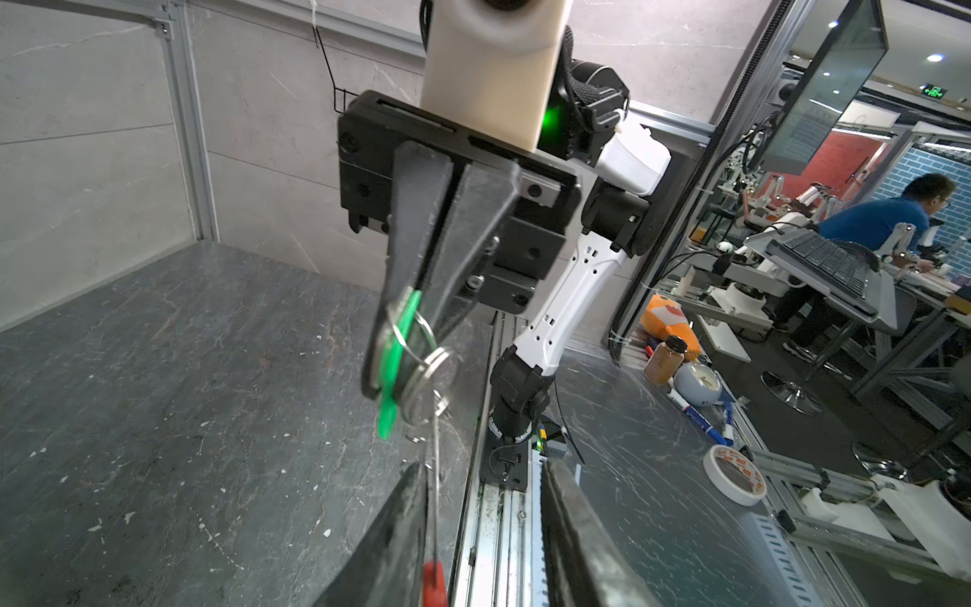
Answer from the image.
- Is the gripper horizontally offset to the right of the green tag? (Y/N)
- Y.
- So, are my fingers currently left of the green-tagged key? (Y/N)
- N.
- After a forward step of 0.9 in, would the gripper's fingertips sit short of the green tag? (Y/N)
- N.
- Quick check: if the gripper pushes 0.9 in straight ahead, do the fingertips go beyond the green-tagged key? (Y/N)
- Y.
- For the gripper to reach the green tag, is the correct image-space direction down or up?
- Up.
